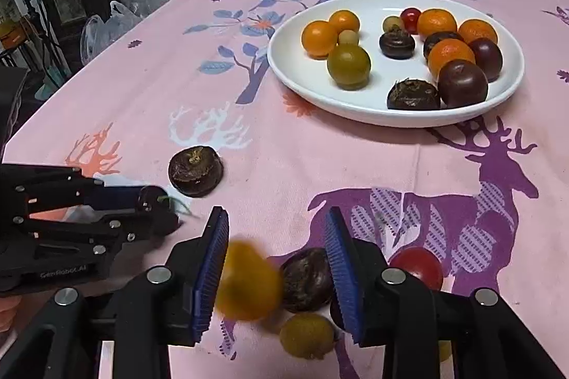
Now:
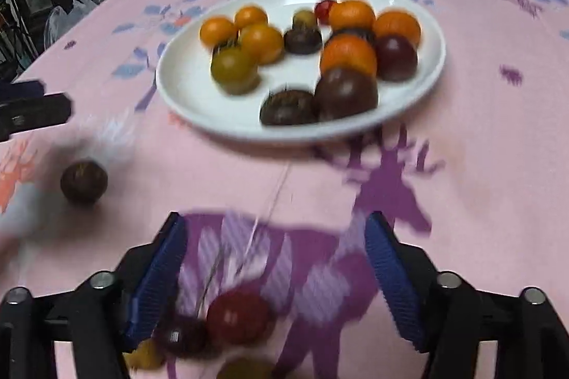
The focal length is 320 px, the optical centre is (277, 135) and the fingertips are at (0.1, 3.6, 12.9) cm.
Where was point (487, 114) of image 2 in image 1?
[556, 106]
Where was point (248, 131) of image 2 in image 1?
[384, 116]
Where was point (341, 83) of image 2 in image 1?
[464, 74]
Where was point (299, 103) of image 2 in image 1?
[426, 91]
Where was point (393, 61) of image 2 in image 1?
[486, 61]
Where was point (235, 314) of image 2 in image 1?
[420, 273]
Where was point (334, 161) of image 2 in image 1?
[454, 142]
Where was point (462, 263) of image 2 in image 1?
[565, 218]
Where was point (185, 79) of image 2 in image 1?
[294, 74]
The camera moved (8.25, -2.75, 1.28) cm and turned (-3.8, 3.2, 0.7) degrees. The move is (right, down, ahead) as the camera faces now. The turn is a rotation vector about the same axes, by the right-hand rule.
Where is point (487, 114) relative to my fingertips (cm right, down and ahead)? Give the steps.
Match in image 1: (556, 106)
Lens distortion: too large to triangulate
Depth by eye ≈ 20.7 cm
Right of the camera ≈ 16.2 cm
Down from the camera ≈ -1.6 cm
Offset = (right, down, depth) − fingertips = (16.2, -1.6, 20.7) − (0.1, 3.6, 12.9) = (16.1, -5.2, 7.8) cm
Would closing now pinch that exact spot? no
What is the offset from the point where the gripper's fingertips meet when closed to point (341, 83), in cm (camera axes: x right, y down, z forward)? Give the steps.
Match in image 1: (464, 74)
Lens distortion: too large to triangulate
Depth by eye ≈ 19.0 cm
Right of the camera ≈ 3.9 cm
Down from the camera ≈ -3.2 cm
Offset = (right, down, depth) − fingertips = (3.9, -3.2, 19.0) − (0.1, 3.6, 12.9) = (3.8, -6.8, 6.1) cm
Would closing now pinch that exact spot? no
